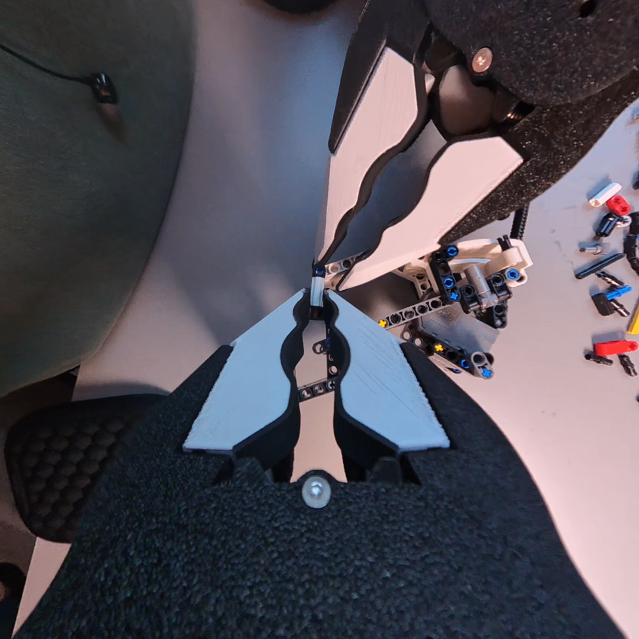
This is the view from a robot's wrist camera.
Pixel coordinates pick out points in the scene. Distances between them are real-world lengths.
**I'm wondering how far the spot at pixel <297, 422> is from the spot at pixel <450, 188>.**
approximately 110 mm

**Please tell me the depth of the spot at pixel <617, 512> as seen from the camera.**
approximately 213 mm

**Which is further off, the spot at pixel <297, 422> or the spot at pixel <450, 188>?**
the spot at pixel <450, 188>

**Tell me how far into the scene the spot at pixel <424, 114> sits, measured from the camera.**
approximately 108 mm

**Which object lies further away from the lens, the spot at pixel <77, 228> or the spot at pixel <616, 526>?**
the spot at pixel <616, 526>

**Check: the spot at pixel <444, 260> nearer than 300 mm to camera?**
yes

